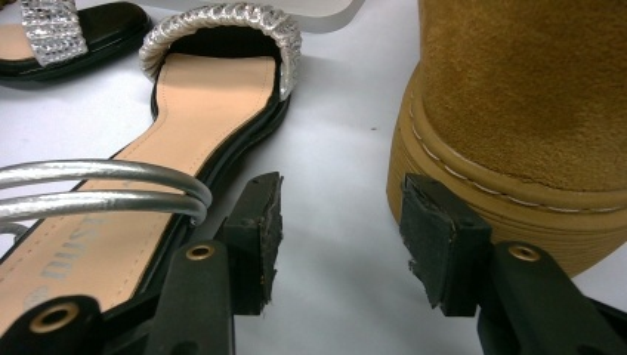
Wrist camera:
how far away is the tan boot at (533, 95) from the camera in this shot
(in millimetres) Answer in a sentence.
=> The tan boot at (533, 95) sits 74 millimeters from the camera.
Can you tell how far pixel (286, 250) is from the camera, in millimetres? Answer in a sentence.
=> From the lens, pixel (286, 250) is about 139 millimeters away.
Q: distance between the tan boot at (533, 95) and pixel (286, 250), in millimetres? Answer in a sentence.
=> The real-world distance between the tan boot at (533, 95) and pixel (286, 250) is approximately 104 millimeters.
